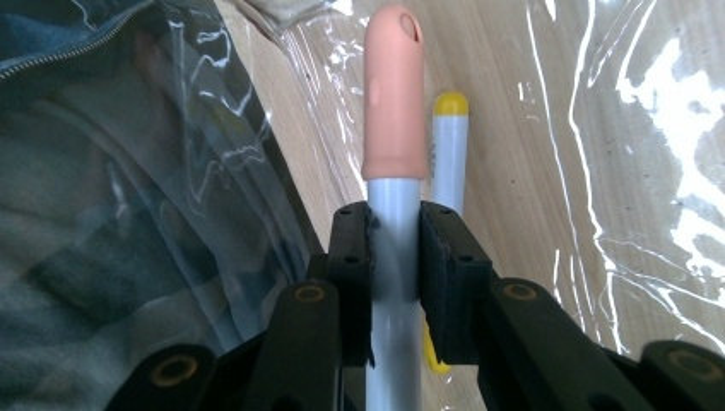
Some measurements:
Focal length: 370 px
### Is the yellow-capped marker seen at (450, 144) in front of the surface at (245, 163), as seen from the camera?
yes

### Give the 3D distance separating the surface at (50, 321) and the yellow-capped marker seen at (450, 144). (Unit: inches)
8.1 inches

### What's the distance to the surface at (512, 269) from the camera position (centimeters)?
18.1 centimeters

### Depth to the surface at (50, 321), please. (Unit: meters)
0.177 meters

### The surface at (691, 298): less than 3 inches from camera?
no

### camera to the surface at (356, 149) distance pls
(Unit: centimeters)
18.1 centimeters

